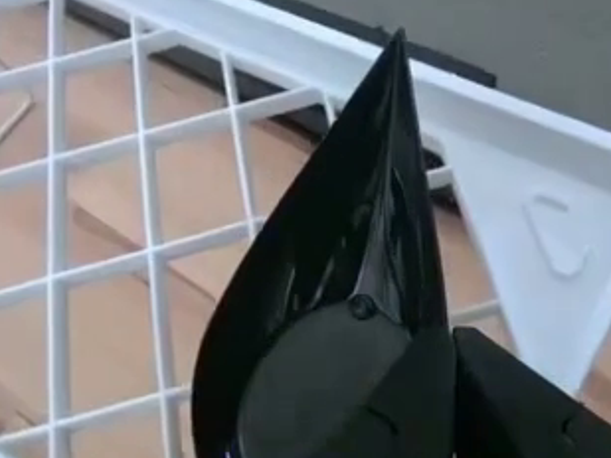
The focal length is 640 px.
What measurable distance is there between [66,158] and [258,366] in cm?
8.8

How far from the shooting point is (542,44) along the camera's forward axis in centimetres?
125.8

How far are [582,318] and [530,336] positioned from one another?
11mm

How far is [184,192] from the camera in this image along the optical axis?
335 mm

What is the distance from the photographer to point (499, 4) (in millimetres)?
1328

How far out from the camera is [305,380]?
0.382ft

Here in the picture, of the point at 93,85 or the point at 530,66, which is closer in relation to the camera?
the point at 93,85

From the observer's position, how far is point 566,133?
5.34 inches

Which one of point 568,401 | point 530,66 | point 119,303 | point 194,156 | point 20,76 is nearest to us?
point 568,401

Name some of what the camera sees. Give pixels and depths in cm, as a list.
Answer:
- teardrop-shaped mini plate [333,306]: 11.8 cm

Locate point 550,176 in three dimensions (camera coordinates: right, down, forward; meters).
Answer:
(0.057, -0.012, 0.142)

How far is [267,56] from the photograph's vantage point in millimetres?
168

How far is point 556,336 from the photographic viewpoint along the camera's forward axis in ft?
0.404

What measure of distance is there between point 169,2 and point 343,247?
4.07 inches

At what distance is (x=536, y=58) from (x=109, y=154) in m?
1.238

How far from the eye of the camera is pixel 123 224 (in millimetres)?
336

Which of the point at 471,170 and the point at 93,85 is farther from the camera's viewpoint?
the point at 93,85

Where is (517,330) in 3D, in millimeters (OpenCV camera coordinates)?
(44, 21, 129)
